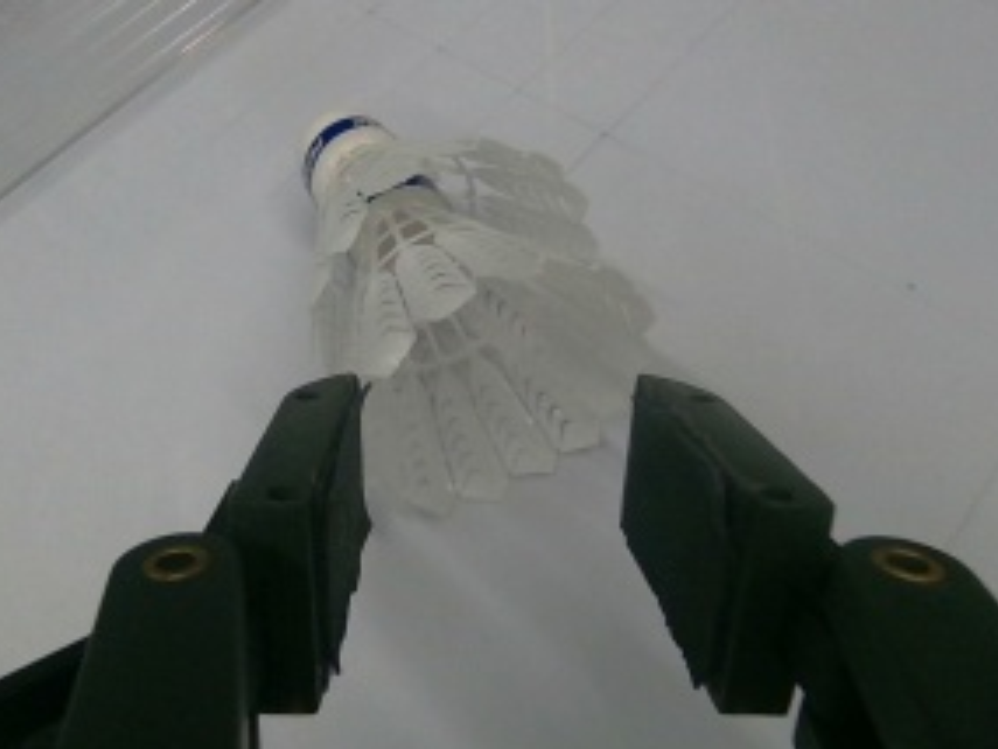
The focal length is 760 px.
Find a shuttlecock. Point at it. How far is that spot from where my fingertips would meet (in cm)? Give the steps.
Where the fingertips would meet: at (496, 464), depth ≈ 11.2 cm
Shuttlecock: at (534, 302), depth ≈ 18.4 cm
Ahead = object depth - fingertip depth = 18.4 - 11.2 = 7.2 cm
Right of the fingertips ≈ 1.5 cm
Down from the fingertips ≈ -3.5 cm
Total distance = sqrt(ahead^2 + right^2 + down^2) = sqrt(7.2^2 + 1.5^2 + (-3.5)^2) = 8.1 cm
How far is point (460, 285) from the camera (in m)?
0.130
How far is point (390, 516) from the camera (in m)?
0.167
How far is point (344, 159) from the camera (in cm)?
17.5
